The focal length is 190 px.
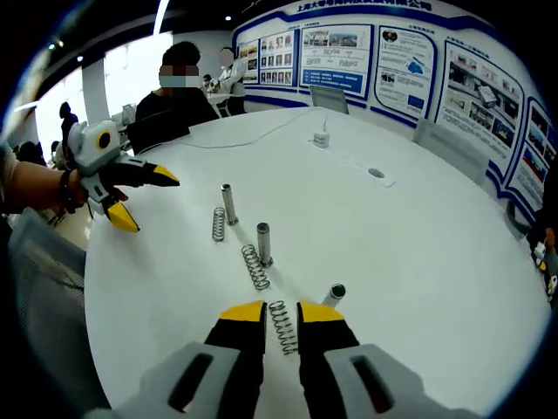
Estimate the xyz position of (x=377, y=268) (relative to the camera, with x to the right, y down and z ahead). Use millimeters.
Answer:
(115, 63, 194)

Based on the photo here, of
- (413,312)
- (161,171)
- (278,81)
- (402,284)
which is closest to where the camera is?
(413,312)

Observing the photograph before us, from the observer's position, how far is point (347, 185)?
0.323 metres

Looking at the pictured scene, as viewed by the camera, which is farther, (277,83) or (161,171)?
(277,83)

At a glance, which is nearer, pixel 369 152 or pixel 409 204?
pixel 409 204

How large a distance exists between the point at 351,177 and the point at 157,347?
40.6cm

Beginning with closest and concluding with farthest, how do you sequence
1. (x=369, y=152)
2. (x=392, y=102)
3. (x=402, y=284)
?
(x=402, y=284) < (x=369, y=152) < (x=392, y=102)

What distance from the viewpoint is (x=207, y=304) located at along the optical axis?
157 mm

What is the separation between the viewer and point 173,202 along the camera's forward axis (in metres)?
0.271

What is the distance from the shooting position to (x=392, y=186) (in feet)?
1.104

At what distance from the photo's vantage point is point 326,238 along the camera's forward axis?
0.746 ft

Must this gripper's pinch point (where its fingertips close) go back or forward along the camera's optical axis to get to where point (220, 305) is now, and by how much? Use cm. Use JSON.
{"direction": "forward", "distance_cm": 3.3}

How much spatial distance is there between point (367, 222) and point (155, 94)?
0.928 metres

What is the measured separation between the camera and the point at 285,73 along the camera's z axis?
95.78 inches

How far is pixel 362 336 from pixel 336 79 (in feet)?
8.624

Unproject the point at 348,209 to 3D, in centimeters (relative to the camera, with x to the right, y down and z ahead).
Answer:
(10.2, -1.0, 27.3)

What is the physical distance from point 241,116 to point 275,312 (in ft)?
2.615

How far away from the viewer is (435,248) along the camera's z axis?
8.40 inches

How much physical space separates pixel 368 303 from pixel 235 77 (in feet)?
8.800

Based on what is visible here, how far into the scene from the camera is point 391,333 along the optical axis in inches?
5.25

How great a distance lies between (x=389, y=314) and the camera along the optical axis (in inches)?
5.89

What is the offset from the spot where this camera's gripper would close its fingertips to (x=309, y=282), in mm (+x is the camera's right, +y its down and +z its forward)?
(24, 8, 57)

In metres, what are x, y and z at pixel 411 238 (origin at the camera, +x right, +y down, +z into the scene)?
(0.196, 0.035, 0.229)

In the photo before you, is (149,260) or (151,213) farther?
(151,213)

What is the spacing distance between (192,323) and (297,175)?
294mm

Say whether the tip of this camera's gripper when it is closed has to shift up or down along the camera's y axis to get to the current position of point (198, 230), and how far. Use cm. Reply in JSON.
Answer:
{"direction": "up", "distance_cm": 4.1}

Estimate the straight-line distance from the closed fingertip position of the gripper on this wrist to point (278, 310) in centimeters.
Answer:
4.4
